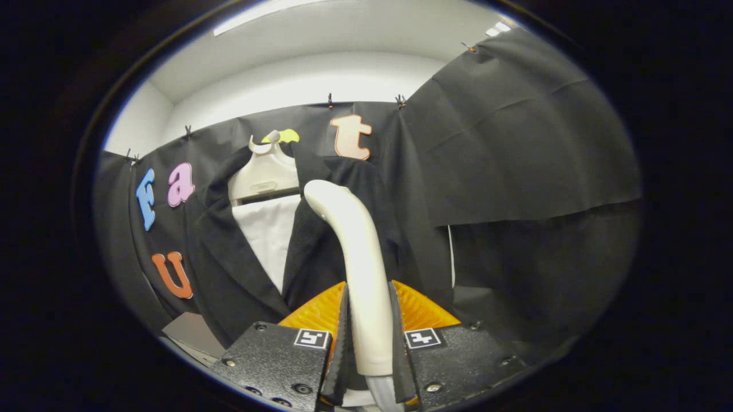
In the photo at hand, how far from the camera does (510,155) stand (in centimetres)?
38.2

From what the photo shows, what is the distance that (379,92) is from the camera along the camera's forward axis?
87.6 cm

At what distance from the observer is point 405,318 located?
0.087m

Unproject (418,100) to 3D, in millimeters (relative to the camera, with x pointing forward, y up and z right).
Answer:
(708, 589, 221)

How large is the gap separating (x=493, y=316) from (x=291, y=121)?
1397 millimetres

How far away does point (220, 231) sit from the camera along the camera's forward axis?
0.198 m

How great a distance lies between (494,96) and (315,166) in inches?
22.10

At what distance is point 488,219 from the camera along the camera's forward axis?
50.2cm

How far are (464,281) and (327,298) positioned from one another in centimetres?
84.9

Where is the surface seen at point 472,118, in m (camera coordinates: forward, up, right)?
(0.470, 0.341, 0.334)

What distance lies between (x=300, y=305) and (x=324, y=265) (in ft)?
0.270

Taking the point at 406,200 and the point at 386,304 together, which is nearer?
the point at 386,304

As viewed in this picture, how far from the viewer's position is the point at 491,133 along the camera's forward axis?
1.388 feet

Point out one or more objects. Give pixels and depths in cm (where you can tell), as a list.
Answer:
- cream hanger (264, 171)
- cream-white garment steamer (358, 252): 12.6 cm
- black jacket (317, 249): 23.8 cm

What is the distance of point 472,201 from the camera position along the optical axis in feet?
1.826

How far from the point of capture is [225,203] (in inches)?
8.43

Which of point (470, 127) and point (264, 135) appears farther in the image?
point (264, 135)

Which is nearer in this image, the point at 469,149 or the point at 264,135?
the point at 469,149
